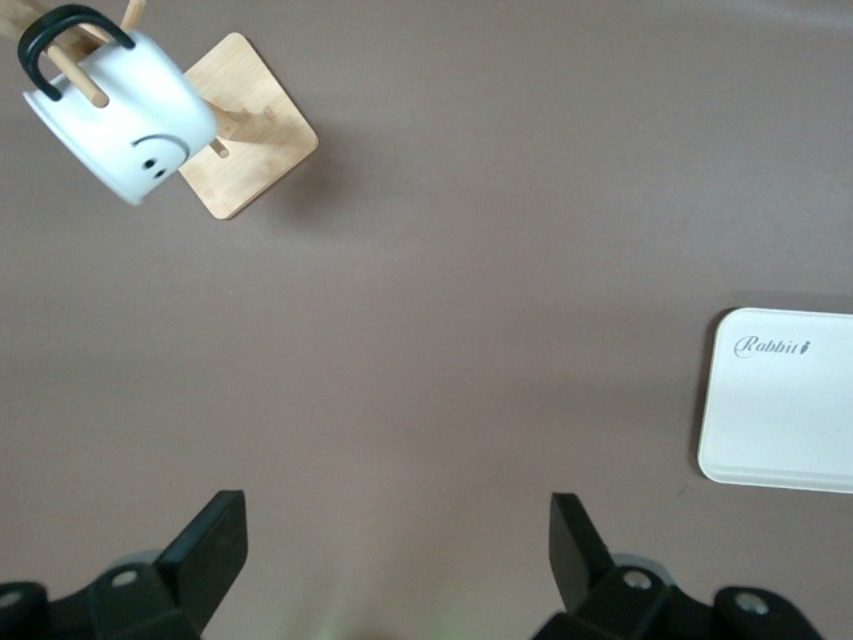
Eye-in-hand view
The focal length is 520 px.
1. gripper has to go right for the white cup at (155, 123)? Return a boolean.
false
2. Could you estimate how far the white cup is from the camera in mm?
around 324 mm
